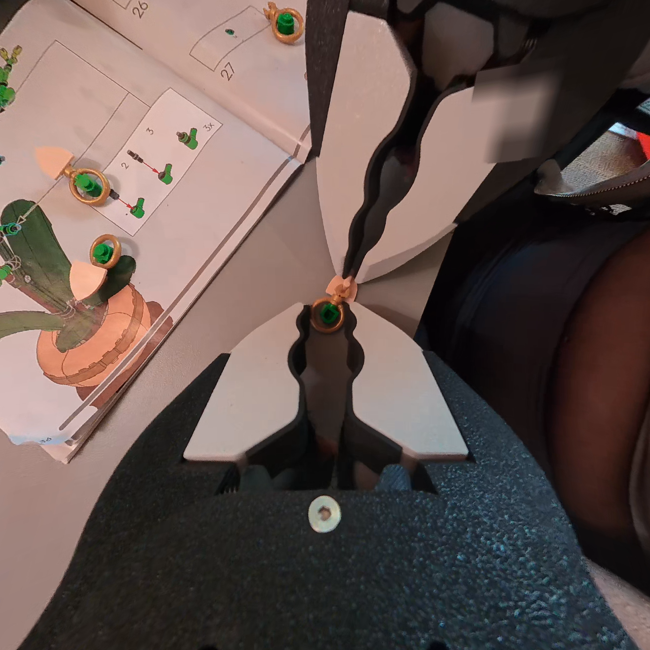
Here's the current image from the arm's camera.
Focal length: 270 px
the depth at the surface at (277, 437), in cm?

6.7 centimeters

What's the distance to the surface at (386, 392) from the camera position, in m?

0.079 meters

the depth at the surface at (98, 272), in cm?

13.5 centimeters

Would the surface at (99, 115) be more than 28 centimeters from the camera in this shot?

nope

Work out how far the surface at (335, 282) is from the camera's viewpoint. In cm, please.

14.8 centimeters

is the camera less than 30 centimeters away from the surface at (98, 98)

yep

